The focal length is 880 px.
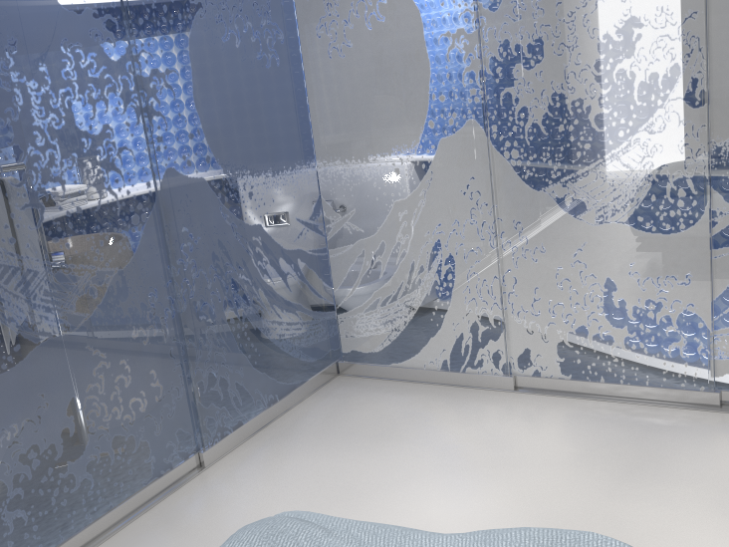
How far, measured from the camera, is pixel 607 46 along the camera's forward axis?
3390 millimetres

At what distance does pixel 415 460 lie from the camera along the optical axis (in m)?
3.43

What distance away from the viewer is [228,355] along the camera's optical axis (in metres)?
3.69

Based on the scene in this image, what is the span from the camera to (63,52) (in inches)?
116

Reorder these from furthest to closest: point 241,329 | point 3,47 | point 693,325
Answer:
point 241,329 → point 693,325 → point 3,47

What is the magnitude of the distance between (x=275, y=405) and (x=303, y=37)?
167 cm

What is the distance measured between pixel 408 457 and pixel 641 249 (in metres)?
1.24

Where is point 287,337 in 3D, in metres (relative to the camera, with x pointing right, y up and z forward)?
(-0.36, -0.29, 4.06)

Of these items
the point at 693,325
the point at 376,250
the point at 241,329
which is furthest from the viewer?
the point at 376,250

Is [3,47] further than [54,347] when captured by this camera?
No

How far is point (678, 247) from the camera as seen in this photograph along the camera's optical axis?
136 inches

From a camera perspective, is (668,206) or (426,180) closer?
(668,206)

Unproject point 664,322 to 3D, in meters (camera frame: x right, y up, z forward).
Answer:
(1.20, -0.20, 3.57)

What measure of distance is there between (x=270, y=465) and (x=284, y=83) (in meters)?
1.70

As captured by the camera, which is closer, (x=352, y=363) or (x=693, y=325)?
(x=693, y=325)

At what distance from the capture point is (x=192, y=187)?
137 inches

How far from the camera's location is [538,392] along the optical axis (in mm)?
3926

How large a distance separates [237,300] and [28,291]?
3.45 feet

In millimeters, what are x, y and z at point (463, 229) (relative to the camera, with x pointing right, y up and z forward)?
(432, 191, 3875)

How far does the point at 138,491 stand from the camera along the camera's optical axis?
3291 millimetres

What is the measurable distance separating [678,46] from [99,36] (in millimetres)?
2085

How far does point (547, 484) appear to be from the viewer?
3.13 meters

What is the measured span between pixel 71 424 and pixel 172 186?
971mm
